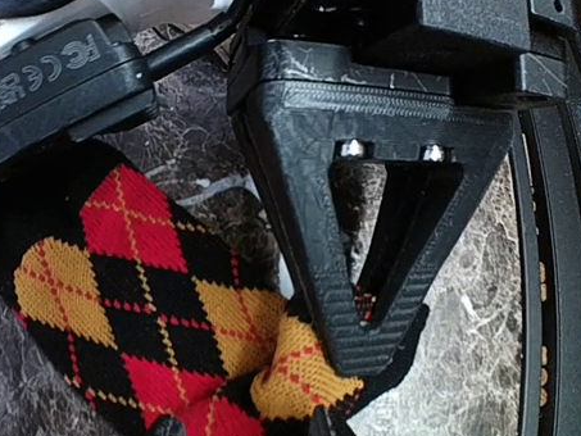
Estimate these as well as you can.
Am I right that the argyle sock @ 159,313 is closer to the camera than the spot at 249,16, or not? no
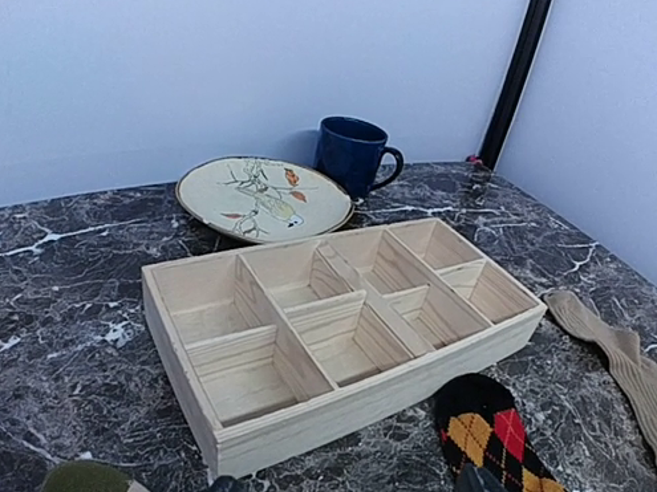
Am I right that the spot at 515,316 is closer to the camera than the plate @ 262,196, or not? yes
